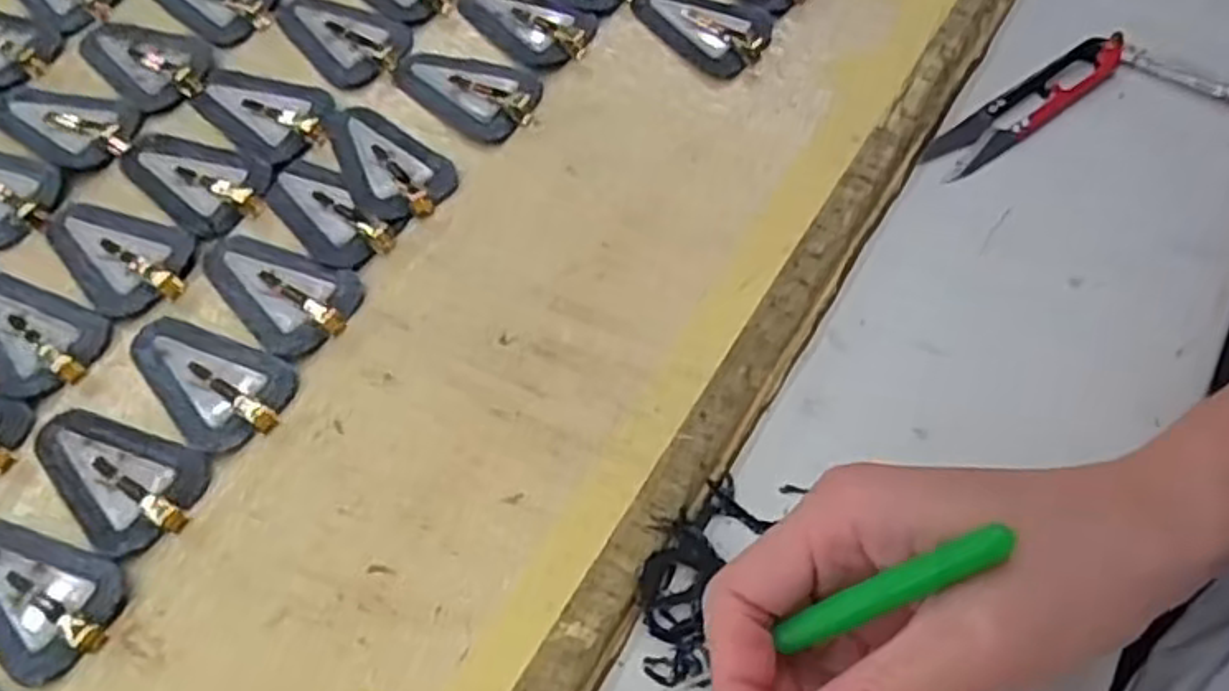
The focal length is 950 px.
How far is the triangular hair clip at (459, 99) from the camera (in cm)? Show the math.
Edges: (393, 74), (539, 103)
True size ≈ 6.3 cm
Apparent size = √((539 − 393)² + (103 − 74)²) = 149 px
Distance from the camera = focal length × true size / apparent size = 950 × 6.3 / 149 = 40.2 cm
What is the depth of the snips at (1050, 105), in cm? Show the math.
Edges: (922, 164), (1122, 33)
True size ≈ 10.3 cm
Apparent size = √((1122 − 922)² + (164 − 33)²) = 239 px
Distance from the camera = focal length × true size / apparent size = 950 × 10.3 / 239 = 40.9 cm
